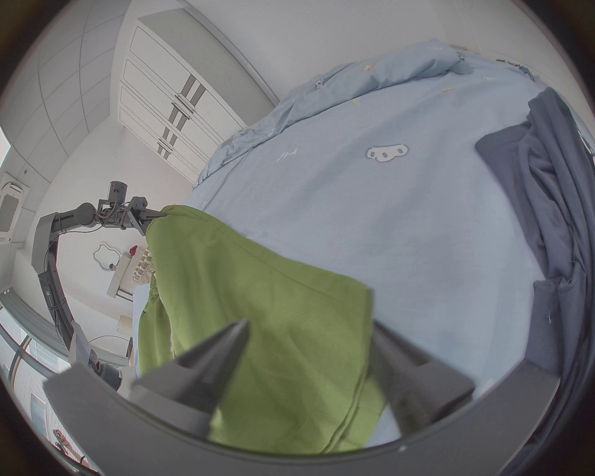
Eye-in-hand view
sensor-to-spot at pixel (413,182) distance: 5.0 inches
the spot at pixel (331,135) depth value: 10.6 inches
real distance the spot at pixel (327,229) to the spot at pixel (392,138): 6.3 inches
